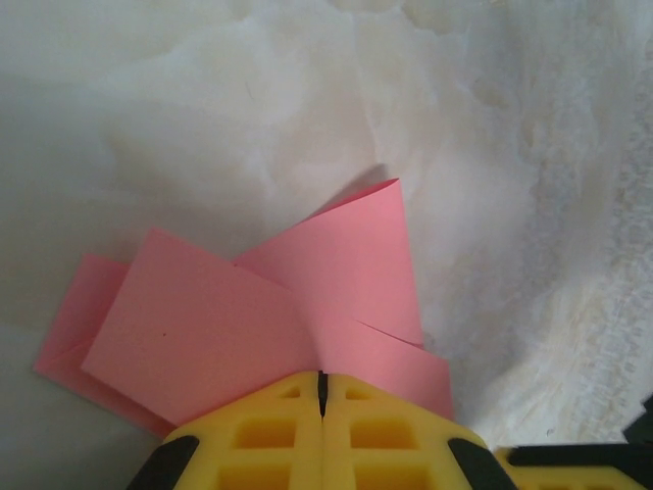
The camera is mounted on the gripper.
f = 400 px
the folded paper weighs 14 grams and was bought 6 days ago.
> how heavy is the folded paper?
14 grams
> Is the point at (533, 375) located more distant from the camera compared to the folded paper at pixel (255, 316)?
yes
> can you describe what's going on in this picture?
some folded, overlapping paper is lying on a pale, marbled-looking surface. the tips of a gripper come in from the bottom edge, right up against the paper. there's nothing much else around it.
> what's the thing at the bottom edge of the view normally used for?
it's a gripper, used for grabbing and holding things.
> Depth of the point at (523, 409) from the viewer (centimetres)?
20.0
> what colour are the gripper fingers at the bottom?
they're yellow, with some black parts.
